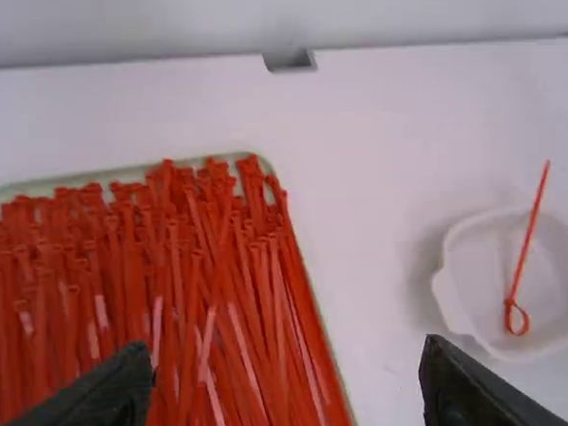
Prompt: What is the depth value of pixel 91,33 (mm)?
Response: 385 millimeters

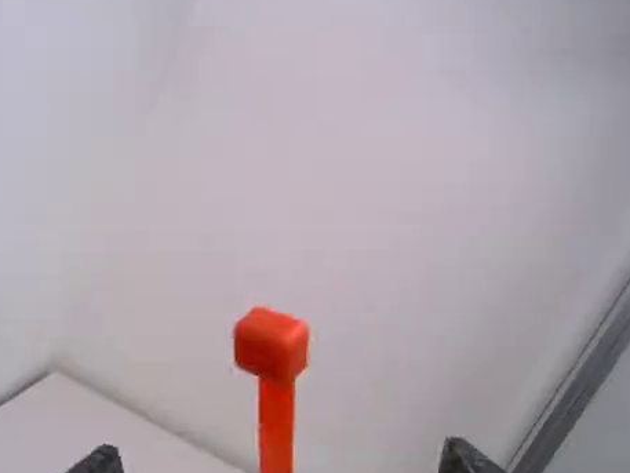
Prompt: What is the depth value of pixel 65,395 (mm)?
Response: 881 millimeters

